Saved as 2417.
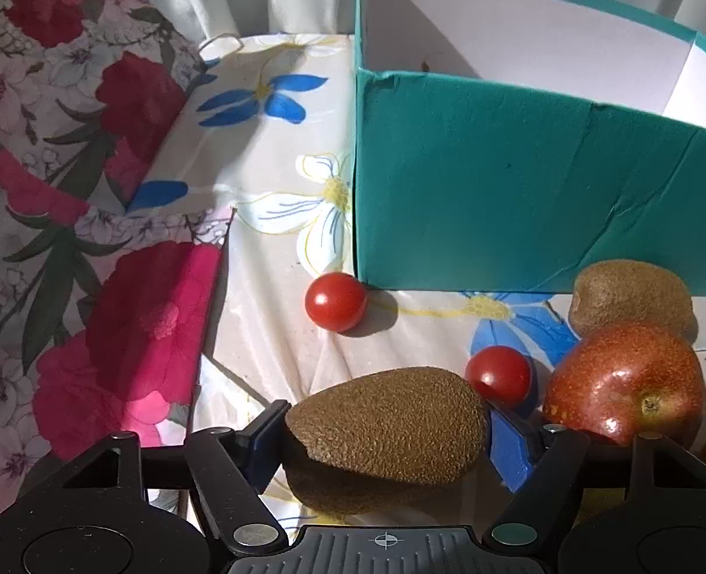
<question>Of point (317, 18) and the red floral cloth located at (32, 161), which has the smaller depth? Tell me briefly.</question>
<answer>Going with the red floral cloth located at (32, 161).</answer>
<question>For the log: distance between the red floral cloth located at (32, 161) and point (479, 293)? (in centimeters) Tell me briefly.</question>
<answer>Estimated: 26.0 centimeters.</answer>
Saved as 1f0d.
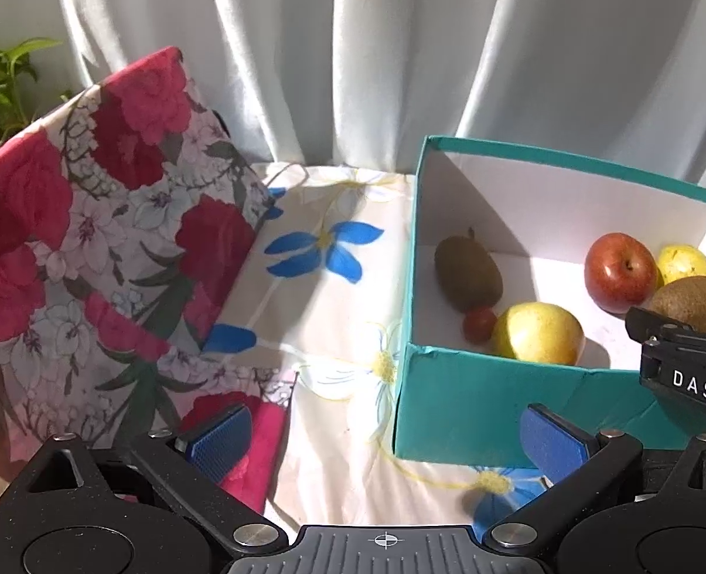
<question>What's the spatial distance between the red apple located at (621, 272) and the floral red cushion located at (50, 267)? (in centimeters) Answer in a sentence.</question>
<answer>I'd say 40.0 centimeters.</answer>
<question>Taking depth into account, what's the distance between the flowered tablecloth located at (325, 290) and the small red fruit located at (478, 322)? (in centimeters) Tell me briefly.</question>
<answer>12.5 centimeters or so.</answer>
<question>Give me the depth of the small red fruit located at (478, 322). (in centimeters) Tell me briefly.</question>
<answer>29.4 centimeters, roughly.</answer>
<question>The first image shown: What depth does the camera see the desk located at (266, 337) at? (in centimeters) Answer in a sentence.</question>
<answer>The desk located at (266, 337) sits about 19.3 centimeters away.</answer>
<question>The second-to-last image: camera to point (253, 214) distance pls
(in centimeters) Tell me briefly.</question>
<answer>Looks like 24.0 centimeters.</answer>
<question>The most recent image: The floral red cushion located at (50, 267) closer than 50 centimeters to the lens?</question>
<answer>yes</answer>
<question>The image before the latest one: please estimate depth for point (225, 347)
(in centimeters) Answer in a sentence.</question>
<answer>Point (225, 347) sits about 19.0 centimeters away.</answer>
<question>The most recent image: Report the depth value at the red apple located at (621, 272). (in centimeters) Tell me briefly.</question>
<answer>29.7 centimeters from the camera.</answer>
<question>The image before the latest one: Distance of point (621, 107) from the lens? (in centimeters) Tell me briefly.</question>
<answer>11.9 centimeters or so.</answer>
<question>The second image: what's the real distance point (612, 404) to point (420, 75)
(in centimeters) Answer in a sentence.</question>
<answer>It's about 34.6 centimeters.</answer>
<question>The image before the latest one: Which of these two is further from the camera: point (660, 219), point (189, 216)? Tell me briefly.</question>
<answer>Point (189, 216), I'd say.</answer>
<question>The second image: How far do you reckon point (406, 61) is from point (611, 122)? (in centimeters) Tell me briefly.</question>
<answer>Around 24.5 centimeters, point to point.</answer>
